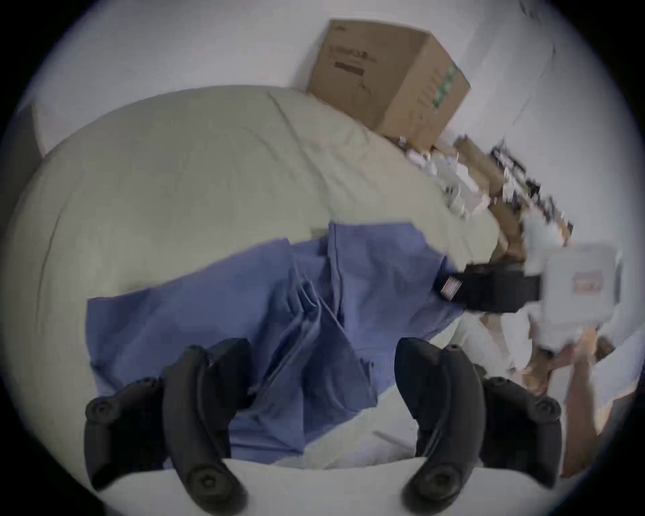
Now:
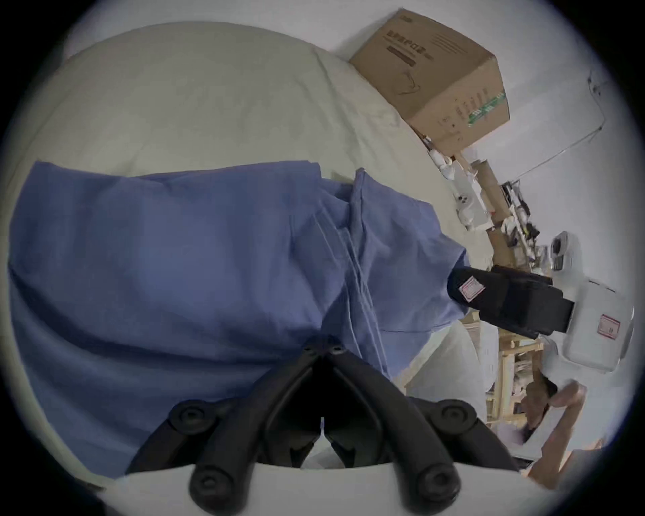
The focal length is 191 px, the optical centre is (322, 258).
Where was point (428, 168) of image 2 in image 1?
[407, 175]
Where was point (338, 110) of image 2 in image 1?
[304, 156]
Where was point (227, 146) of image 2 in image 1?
[219, 236]
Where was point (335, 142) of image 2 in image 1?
[307, 195]
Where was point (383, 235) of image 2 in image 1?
[363, 271]
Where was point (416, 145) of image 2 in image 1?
[390, 155]
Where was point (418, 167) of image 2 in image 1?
[395, 180]
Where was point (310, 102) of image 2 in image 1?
[277, 159]
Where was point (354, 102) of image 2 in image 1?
[318, 139]
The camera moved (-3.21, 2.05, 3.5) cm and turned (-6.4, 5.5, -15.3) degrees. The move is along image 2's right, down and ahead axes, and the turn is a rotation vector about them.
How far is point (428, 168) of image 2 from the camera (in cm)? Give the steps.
Same point in image 1: (407, 175)
Lens distortion: too large to triangulate
Estimated depth ~ 41.7 cm
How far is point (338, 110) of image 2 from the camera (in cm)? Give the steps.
Same point in image 1: (304, 156)
Lens distortion: too large to triangulate
Estimated depth ~ 25.0 cm
